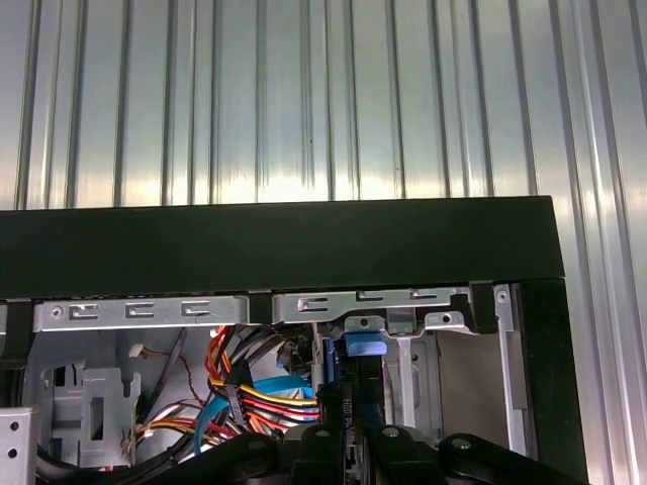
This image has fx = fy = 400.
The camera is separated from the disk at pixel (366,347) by 7 inches.
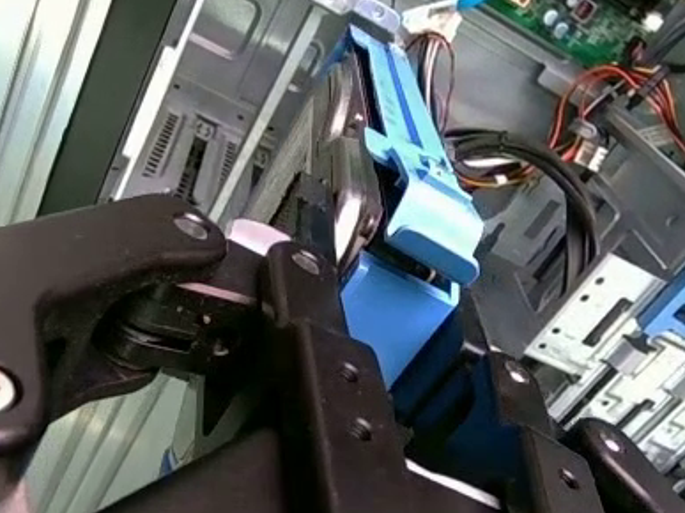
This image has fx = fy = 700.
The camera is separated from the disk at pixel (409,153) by 6 inches.
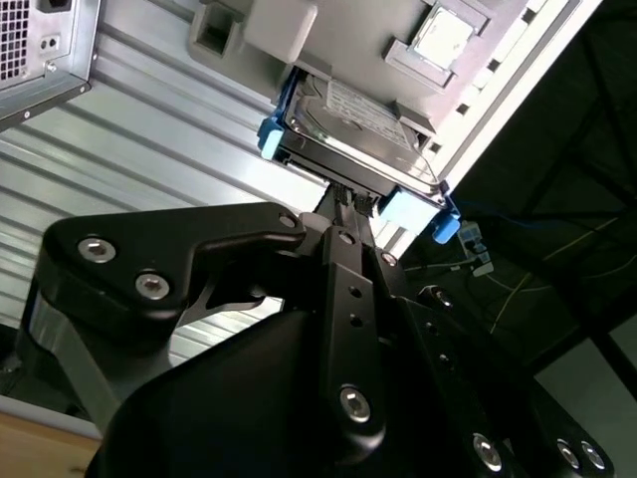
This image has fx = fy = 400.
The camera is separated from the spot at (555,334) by 62 inches.
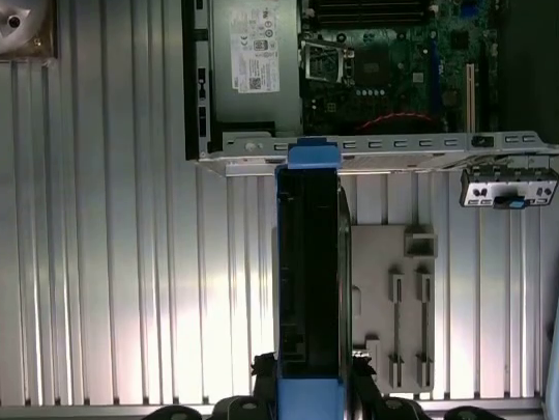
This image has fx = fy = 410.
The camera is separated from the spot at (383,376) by 20 inches.
